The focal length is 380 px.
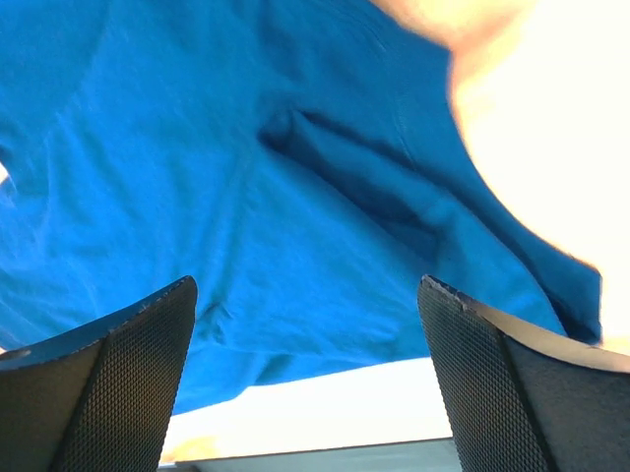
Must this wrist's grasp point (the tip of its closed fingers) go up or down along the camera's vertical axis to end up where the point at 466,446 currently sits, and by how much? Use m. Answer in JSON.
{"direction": "down", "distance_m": 0.039}

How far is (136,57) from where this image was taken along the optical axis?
19.6 cm

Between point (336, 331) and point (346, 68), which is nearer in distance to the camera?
point (346, 68)

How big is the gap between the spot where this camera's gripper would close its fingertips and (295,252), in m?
0.09

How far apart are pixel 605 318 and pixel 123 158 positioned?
0.967 ft

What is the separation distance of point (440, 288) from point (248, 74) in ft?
0.44

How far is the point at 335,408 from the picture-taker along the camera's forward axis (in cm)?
33.9

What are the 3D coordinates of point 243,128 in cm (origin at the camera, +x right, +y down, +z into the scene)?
(-3.5, -5.6, 20.2)

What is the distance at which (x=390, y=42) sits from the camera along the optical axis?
0.16 m

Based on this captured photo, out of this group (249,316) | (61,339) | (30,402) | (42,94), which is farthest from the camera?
(249,316)

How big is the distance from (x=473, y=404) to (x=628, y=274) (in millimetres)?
142

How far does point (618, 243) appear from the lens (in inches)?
6.95

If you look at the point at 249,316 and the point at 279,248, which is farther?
the point at 249,316

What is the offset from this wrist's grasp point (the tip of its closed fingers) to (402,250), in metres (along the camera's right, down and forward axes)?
(0.051, -0.012, 0.061)

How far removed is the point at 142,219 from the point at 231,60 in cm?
13.9

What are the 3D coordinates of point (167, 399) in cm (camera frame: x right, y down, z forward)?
(-4.5, 5.2, 11.8)

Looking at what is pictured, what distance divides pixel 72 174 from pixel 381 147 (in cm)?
21.5

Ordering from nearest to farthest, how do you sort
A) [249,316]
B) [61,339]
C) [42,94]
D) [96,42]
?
[61,339] → [96,42] → [42,94] → [249,316]

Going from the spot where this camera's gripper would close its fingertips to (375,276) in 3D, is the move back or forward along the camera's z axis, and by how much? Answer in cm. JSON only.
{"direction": "forward", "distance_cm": 8.0}

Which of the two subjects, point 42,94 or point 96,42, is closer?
point 96,42

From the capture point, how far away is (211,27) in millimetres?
176

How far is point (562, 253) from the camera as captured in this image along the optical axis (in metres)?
0.19

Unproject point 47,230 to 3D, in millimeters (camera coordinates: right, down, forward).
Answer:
(-217, -3, 311)

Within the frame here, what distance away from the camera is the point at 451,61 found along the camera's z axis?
0.507ft

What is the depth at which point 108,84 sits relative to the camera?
0.21 meters

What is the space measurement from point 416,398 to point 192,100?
0.863ft

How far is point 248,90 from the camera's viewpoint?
0.19 metres
